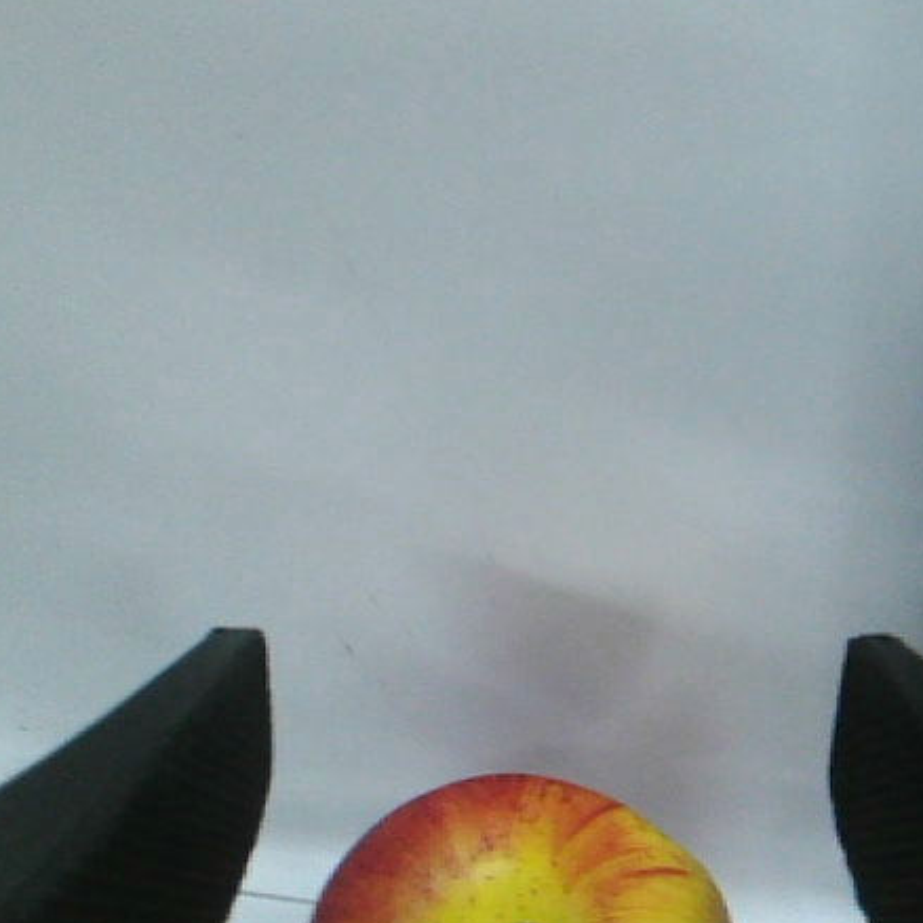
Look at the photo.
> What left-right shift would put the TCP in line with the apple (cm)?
Left 0.7 centimeters
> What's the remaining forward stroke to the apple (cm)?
Approximately 3.0 centimeters
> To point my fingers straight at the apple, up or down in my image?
Down
